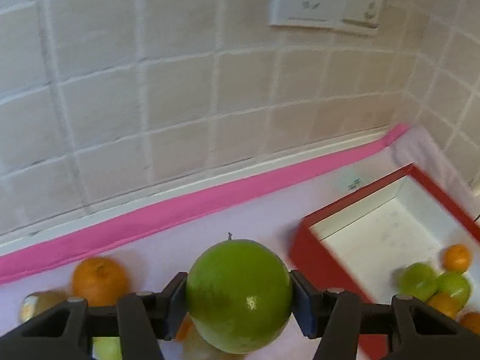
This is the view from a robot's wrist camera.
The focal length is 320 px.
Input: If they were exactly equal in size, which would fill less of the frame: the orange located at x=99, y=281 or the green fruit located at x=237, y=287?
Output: the orange
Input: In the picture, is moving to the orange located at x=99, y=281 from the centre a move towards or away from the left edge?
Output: towards
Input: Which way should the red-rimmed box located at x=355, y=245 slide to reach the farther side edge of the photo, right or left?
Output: left
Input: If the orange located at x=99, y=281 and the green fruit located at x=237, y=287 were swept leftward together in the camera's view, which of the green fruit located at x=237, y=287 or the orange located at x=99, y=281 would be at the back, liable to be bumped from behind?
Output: the green fruit
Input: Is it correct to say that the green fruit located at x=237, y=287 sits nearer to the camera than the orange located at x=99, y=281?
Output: yes
